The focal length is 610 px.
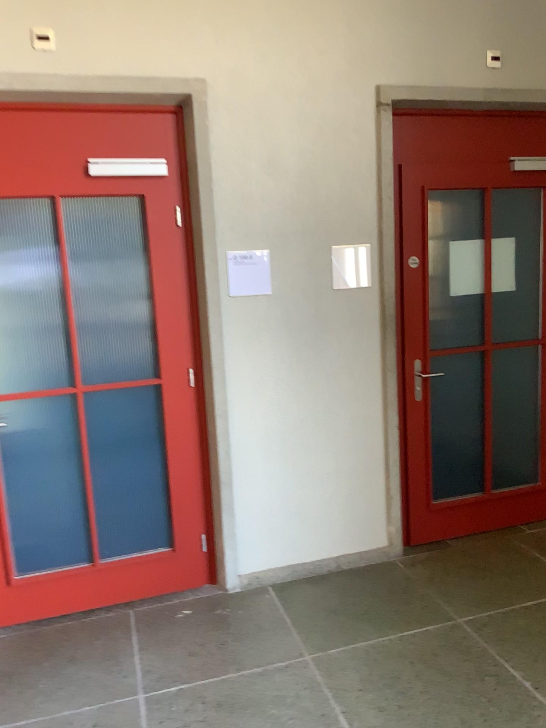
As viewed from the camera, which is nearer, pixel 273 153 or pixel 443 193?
pixel 273 153

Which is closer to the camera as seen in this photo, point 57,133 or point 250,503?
point 57,133

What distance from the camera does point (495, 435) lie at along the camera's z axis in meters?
3.53

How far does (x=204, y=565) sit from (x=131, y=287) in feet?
4.84

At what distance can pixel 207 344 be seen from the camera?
2.94 m

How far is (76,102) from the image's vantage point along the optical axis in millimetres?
2670

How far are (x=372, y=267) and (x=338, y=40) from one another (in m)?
1.10

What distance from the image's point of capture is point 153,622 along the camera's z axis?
2.82 metres

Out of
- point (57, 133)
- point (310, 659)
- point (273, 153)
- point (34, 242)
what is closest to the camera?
point (310, 659)

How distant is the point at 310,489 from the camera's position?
3189 millimetres

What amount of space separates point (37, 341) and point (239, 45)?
2.00 m

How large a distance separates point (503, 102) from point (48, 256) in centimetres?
245

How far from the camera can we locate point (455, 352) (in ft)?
11.1

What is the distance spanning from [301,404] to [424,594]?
1097 mm

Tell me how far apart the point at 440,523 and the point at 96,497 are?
1.94 metres

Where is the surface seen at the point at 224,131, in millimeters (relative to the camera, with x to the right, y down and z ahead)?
(-220, -1049, 2824)

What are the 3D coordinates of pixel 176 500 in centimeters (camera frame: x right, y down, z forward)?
(-48, 73, 305)

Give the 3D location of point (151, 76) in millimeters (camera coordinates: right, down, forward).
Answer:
(-533, -1229, 2670)

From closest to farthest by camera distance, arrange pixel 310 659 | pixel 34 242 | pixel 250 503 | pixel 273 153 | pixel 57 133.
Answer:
pixel 310 659 < pixel 57 133 < pixel 273 153 < pixel 250 503 < pixel 34 242

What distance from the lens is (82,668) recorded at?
2521mm

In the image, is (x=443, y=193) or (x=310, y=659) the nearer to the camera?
(x=310, y=659)

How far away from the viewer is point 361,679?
237cm

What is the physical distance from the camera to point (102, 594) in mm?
2988
